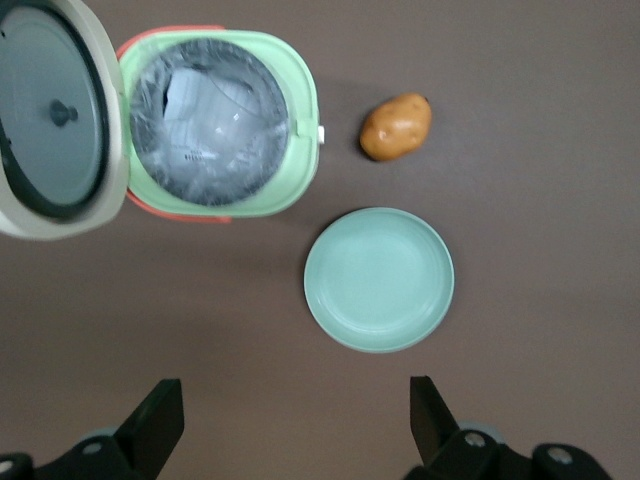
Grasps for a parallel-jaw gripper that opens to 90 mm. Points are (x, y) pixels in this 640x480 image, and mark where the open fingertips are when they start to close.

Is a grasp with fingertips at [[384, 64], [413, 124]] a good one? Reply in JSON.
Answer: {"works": false, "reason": "finger_hits_object"}

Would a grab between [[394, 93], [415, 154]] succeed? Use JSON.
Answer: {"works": true}

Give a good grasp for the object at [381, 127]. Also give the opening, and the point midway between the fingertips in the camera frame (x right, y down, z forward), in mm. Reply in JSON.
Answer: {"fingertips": [[380, 96], [408, 162]], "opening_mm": 86, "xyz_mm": [86, -136, 472]}

